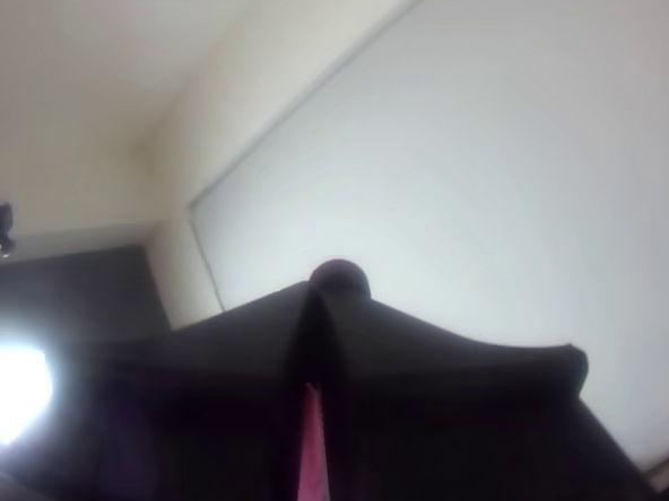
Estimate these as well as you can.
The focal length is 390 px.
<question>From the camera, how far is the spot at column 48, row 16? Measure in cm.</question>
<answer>73.7 centimetres</answer>
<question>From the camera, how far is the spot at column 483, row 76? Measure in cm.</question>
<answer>73.1 centimetres</answer>
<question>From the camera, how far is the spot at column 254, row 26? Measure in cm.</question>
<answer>109.4 centimetres</answer>
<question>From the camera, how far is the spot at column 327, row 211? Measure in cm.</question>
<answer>107.2 centimetres</answer>
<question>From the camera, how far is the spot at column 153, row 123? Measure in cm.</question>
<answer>147.8 centimetres</answer>
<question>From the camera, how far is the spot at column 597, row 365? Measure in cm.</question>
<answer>68.0 centimetres</answer>
